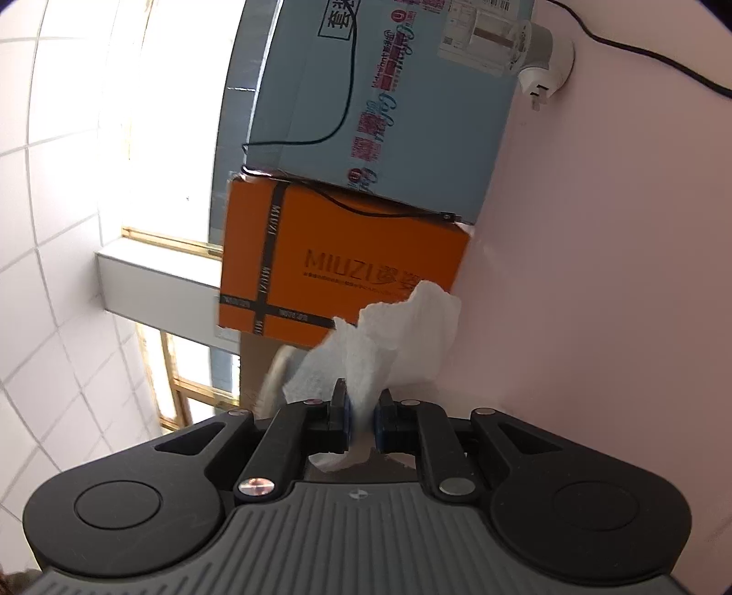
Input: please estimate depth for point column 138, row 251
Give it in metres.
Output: Roughly 2.05 metres
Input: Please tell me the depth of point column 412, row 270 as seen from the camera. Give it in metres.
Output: Roughly 0.39 metres
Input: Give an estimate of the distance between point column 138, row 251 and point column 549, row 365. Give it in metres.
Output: Roughly 2.53 metres
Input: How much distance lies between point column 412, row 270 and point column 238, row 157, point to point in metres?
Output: Roughly 3.42 metres
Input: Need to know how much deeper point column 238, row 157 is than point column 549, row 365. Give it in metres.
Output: Roughly 3.00 metres
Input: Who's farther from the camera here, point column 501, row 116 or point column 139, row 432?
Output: Point column 139, row 432
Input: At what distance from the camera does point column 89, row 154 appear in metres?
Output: Roughly 1.49 metres
